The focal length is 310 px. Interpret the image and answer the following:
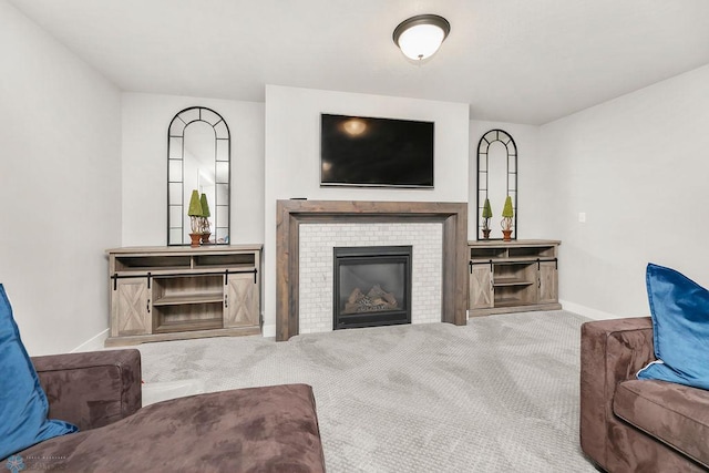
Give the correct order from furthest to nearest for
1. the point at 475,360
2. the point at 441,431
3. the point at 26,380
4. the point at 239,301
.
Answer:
the point at 239,301 → the point at 475,360 → the point at 441,431 → the point at 26,380

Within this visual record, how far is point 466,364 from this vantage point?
8.18 ft

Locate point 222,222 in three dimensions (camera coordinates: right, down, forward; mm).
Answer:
(-1521, -165, 3588)

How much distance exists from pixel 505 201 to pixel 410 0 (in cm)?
301

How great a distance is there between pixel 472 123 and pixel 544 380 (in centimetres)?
331

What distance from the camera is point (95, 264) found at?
9.37 ft

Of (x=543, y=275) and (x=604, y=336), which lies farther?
(x=543, y=275)

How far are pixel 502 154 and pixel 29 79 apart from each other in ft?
15.9

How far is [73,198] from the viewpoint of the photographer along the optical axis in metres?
2.55

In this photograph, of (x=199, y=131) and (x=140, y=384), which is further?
(x=199, y=131)

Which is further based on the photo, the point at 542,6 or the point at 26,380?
the point at 542,6

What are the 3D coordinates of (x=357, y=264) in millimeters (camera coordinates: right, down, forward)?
(30, 304, 3424)

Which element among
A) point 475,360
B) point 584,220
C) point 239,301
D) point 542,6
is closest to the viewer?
point 542,6

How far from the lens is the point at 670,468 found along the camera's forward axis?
1.11 m

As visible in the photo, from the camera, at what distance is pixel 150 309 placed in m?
2.98

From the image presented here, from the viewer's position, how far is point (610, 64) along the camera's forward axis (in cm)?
272

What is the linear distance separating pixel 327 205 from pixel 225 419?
2298 millimetres

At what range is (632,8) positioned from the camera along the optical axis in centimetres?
199

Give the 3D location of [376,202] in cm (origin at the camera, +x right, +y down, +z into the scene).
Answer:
(23, -36, 326)

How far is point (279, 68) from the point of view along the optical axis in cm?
279

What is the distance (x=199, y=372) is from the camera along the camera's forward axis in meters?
2.36

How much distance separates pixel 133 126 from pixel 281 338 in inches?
108

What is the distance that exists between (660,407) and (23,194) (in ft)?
11.7
